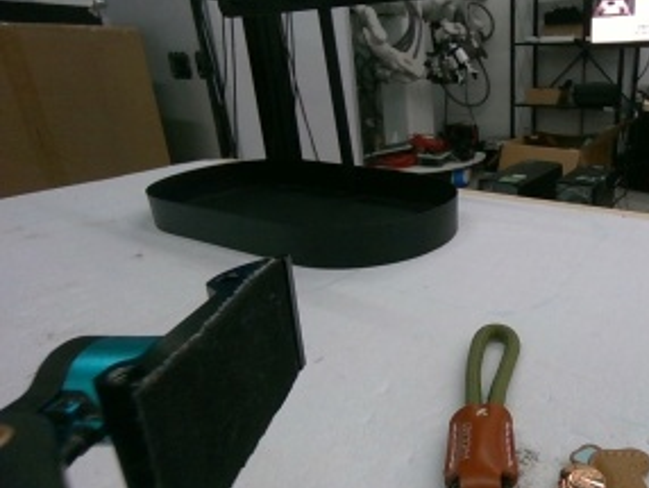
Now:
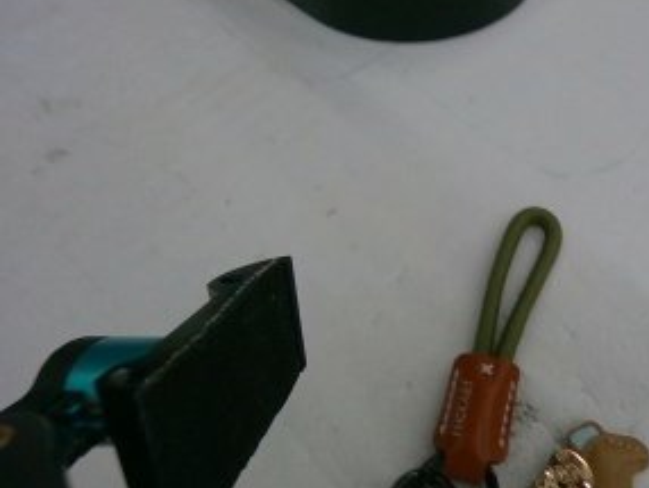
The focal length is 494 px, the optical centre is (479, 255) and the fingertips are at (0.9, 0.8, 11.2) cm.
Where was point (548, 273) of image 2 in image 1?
[514, 361]
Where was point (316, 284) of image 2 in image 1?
[311, 404]
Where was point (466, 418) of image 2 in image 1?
[471, 445]
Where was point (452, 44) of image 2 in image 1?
[403, 263]
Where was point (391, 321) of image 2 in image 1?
[385, 417]
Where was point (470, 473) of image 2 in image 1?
out of view
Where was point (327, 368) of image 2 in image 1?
[328, 460]
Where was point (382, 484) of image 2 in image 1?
out of view
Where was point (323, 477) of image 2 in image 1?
out of view
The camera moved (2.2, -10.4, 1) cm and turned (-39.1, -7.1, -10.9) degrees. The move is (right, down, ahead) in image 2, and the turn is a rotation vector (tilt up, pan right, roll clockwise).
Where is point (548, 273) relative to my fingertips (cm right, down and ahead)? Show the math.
In image 1: (514, 361)
Lens distortion: small
Corrected for the turn = (514, 361) rotated by (39.1, 7.1, 10.9) degrees = (597, 17)
Parallax in y = 17 − 273 = -256 px
Pixels from centre = 17 − 255 = -238 px
Depth = (focal length × move down − pixels from centre × move ahead) / parallax = (494 × (-10.4) − (-238) × 1) / (-256) = (-5137.6 − (-238)) / (-256) = -4899.6 / (-256) = 19.1 cm
Right of the camera = (x − centre x) × depth / focal length = (548 − 479) × 19.1 / 494 = 2.7 cm
Down from the camera = (y − centre y) × depth / focal length = (273 − 255) × 19.1 / 494 = 0.7 cm
From the fingertips = (right, down, depth) − fingertips = (2.7, 0.7, 19.1) − (0.9, 0.8, 11.2) = (1.8, -0.1, 7.9) cm
Would the fingertips close on that exact spot? no
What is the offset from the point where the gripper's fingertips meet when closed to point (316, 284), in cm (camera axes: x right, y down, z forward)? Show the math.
In image 1: (311, 404)
Lens distortion: small
Corrected for the turn = (311, 404) rotated by (39.1, 7.1, 10.9) degrees = (380, 24)
Parallax in y = 24 − 284 = -260 px
Pixels from centre = 24 − 255 = -231 px
Depth = (focal length × move down − pixels from centre × move ahead) / parallax = (494 × (-10.4) − (-231) × 1) / (-260) = (-5137.6 − (-231)) / (-260) = -4906.6 / (-260) = 18.9 cm
Right of the camera = (x − centre x) × depth / focal length = (316 − 479) × 18.9 / 494 = -6.2 cm
Down from the camera = (y − centre y) × depth / focal length = (284 − 255) × 18.9 / 494 = 1.1 cm
From the fingertips = (right, down, depth) − fingertips = (-6.2, 1.1, 18.9) − (0.9, 0.8, 11.2) = (-7.1, 0.3, 7.7) cm
Would the fingertips close on that exact spot? no
